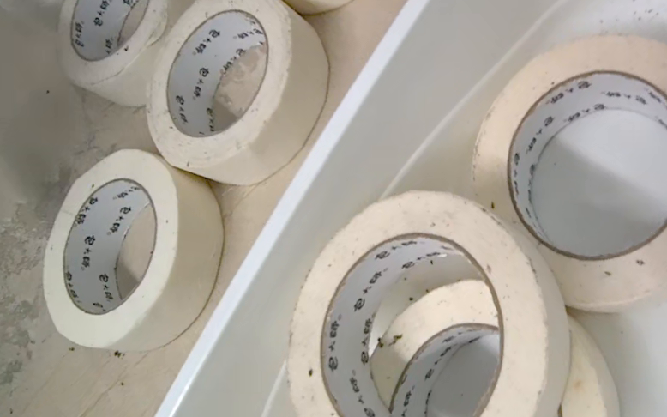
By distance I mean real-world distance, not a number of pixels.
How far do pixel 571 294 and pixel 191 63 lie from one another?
0.996 ft

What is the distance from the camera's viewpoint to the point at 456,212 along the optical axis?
0.760ft

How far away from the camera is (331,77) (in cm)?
39.5

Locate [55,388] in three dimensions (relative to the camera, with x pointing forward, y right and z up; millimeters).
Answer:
(461, -186, -118)

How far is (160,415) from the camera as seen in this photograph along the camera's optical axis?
27.1cm

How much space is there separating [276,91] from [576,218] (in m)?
0.19

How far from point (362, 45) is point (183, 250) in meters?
0.16

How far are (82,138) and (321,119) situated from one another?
227 millimetres

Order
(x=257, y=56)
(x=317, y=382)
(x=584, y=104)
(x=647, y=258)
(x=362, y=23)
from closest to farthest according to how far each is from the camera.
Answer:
1. (x=647, y=258)
2. (x=317, y=382)
3. (x=584, y=104)
4. (x=362, y=23)
5. (x=257, y=56)

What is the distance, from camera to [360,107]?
0.831 ft

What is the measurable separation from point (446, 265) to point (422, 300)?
2.1 cm

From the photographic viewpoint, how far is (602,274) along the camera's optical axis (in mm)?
224

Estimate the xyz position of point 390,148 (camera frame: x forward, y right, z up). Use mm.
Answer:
(274, 28, 26)

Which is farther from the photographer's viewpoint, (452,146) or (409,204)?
(452,146)

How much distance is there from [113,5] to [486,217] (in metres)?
0.40

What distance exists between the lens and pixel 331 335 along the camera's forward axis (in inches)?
10.13

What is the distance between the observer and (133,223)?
462 millimetres

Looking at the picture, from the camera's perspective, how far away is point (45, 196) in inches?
20.73

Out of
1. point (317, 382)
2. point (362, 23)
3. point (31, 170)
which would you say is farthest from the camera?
point (31, 170)

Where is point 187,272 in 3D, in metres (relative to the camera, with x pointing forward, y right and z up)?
(0.386, -0.084, -0.037)

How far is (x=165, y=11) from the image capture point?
44.3 centimetres

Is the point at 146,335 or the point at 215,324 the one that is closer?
the point at 215,324

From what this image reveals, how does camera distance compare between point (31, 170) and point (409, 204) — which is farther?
point (31, 170)
